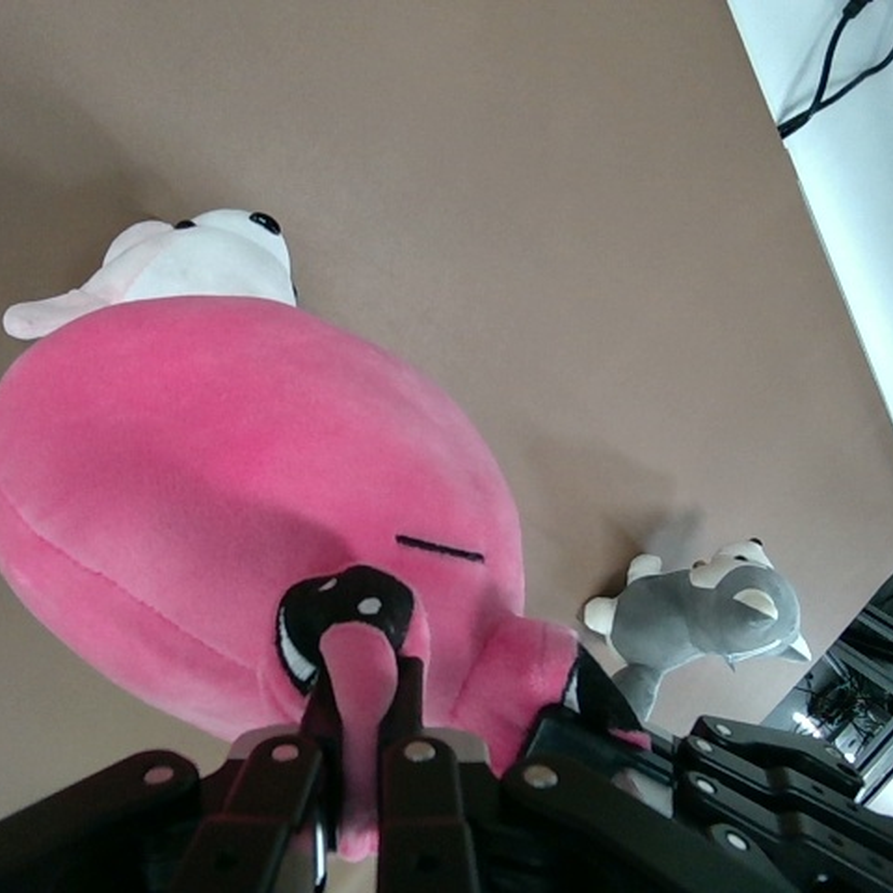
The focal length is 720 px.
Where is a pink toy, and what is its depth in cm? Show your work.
Position in the image: (229, 497)
Edges: (95, 666), (488, 452)
Span in pixels = sqrt((488 - 95)^2 + (666 - 452)^2) = 447 px
Actual span: about 12.8 cm
Depth = focal length * actual span / span in pixels = 720 * 12.8 / 447 = 20.6 cm
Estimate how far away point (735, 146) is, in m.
0.630
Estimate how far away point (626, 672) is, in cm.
76.9
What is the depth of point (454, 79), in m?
0.495
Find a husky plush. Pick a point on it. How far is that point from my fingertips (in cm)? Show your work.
Where the fingertips would meet: at (369, 727), depth: about 16.4 cm
Husky plush: at (730, 605), depth: about 68.8 cm
Forward = object depth - fingertip depth = 68.8 - 16.4 = 52.4 cm
Right of the fingertips: about 31.2 cm
Down from the fingertips: about 8.3 cm
Straight-line distance = sqrt(forward^2 + right^2 + down^2) = sqrt(52.4^2 + 31.2^2 + 8.3^2) = 61.5 cm
